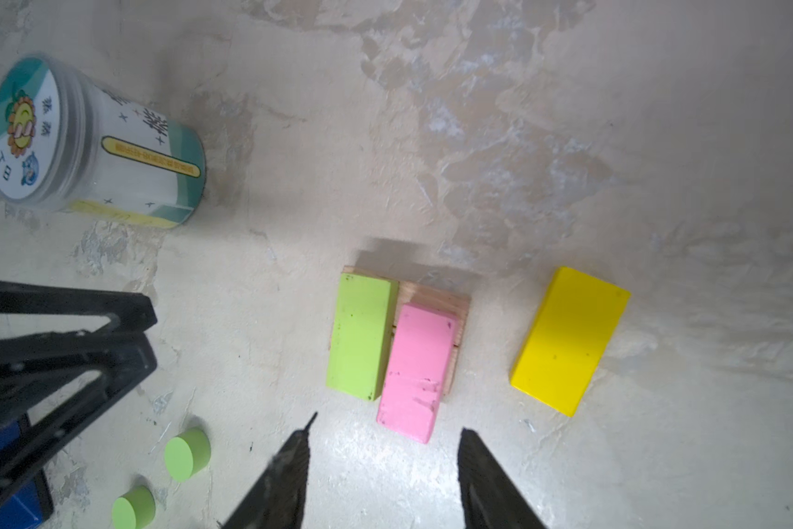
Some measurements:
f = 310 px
The estimated width of the pink block located at (x=424, y=329) is 29 millimetres.
Along its longest axis, the pink block located at (x=424, y=329) measures 62 millimetres.
The pink block located at (x=424, y=329) is at a depth of 156 millimetres.
